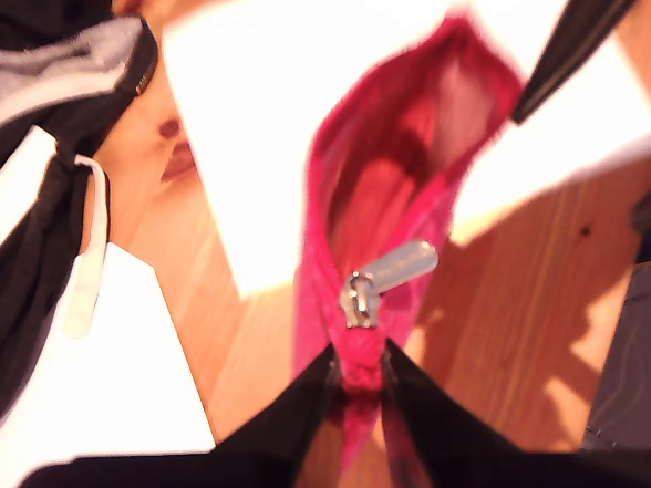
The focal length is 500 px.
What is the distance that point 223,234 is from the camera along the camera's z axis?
0.349 meters

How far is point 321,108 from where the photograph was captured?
35.5 cm

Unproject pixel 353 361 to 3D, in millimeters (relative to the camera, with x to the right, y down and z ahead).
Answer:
(7, 27, 116)

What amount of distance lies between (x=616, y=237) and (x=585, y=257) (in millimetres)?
24

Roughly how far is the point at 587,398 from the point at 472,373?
7.0 cm

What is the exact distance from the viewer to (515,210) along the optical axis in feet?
1.076

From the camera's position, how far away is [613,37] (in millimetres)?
339

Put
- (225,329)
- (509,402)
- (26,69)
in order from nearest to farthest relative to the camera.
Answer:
(509,402) < (225,329) < (26,69)

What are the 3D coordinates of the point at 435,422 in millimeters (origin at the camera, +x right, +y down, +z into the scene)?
(19, 31, 87)

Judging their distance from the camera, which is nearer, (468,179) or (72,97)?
(468,179)

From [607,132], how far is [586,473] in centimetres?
33.4

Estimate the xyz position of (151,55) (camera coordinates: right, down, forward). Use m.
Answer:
(-0.127, -0.137, 0.372)

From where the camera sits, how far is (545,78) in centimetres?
8.2

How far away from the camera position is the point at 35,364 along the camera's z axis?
1.145 ft

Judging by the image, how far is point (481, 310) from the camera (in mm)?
320

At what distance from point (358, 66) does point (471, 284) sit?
172 millimetres

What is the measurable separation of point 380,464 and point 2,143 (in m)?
0.338

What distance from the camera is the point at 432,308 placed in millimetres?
324

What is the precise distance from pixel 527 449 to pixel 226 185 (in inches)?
10.25

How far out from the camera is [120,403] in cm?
33.8

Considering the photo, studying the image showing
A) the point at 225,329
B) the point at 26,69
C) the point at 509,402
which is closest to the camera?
the point at 509,402

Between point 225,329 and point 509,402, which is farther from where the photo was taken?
point 225,329
